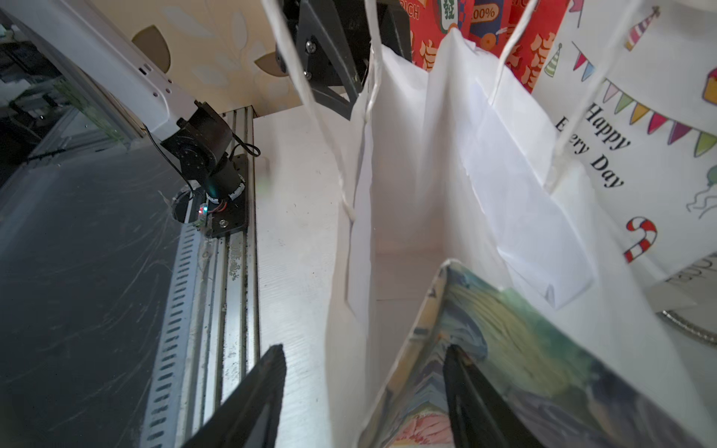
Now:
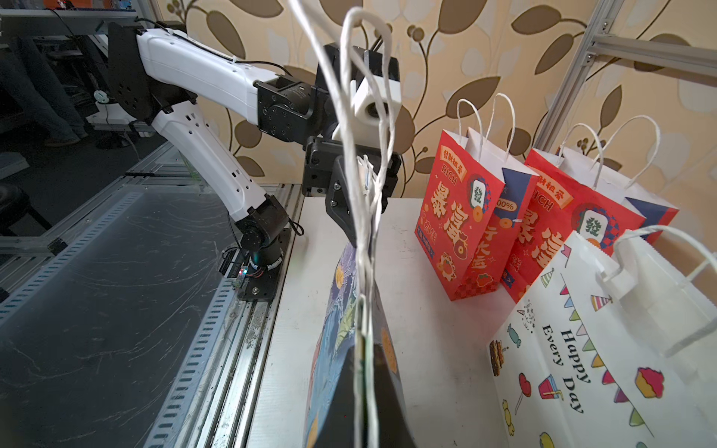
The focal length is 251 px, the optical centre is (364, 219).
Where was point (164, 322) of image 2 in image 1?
[130, 287]
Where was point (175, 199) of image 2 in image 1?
[99, 165]
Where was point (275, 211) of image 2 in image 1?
[214, 124]
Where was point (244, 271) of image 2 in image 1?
[204, 209]
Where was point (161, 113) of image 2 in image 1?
moved
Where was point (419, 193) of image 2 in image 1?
hidden
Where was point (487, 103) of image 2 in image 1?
out of view
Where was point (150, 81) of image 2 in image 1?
moved
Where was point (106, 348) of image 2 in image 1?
[71, 331]
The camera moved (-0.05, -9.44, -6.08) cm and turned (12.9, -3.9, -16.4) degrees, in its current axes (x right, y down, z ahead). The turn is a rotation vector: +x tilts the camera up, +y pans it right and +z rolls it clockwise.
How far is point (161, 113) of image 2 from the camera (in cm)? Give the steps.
Match in image 1: it moved, so can't triangulate
Depth by eye ≈ 38.5 cm
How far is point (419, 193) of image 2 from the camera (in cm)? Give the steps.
Match in image 1: hidden, so can't triangulate
Depth by eye ≈ 86.9 cm
